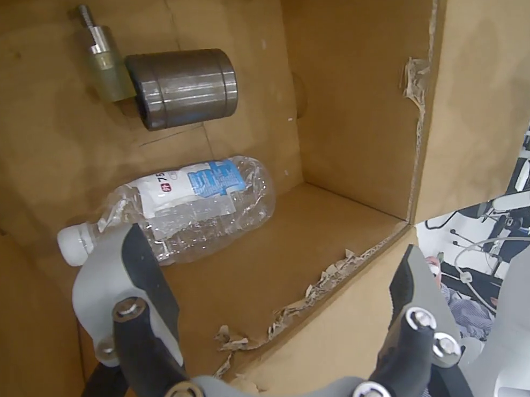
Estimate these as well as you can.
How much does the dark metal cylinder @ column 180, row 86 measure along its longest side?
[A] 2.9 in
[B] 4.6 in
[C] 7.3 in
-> [A] 2.9 in
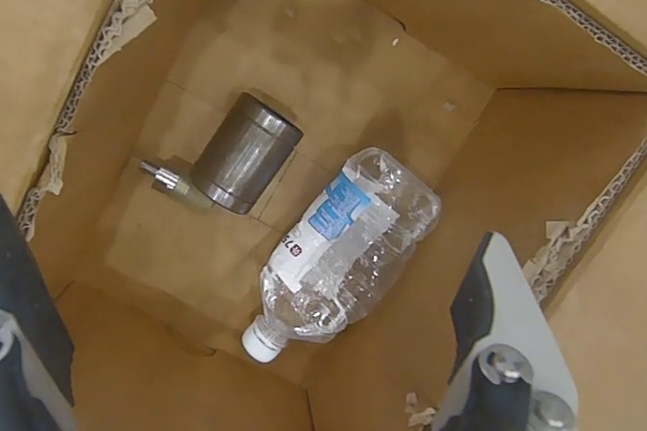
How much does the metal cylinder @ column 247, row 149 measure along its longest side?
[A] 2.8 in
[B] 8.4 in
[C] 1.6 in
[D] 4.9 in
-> [A] 2.8 in
